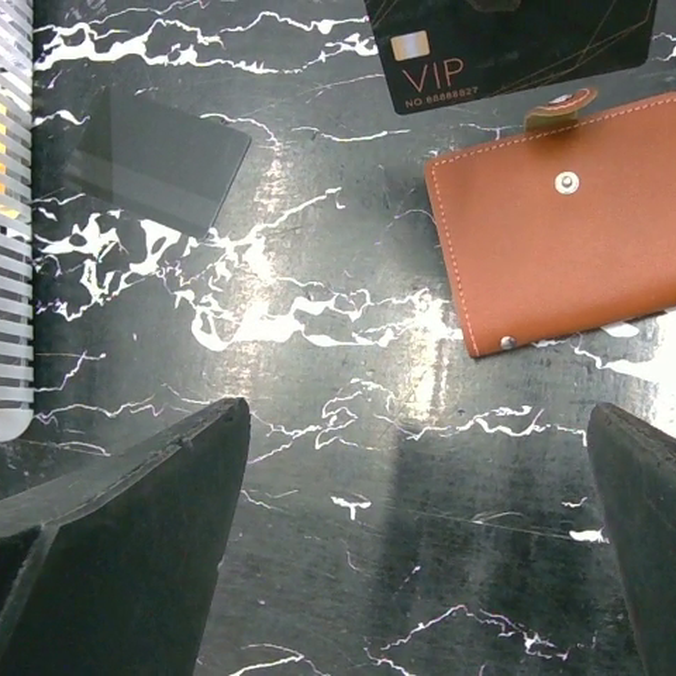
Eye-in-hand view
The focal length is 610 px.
Looking at this photo's reflection in a mirror, which side of the picture is the brown card holder at (590, 240) on, left or right?
=> left
After a pan to centre the brown card holder at (590, 240) that goes twice as far as needed, on which side of centre does the brown card holder at (590, 240) end up, right or left?
=> left
Poking the dark card at (466, 49) so it moves toward the image's vertical centre line: left or right side?
=> right
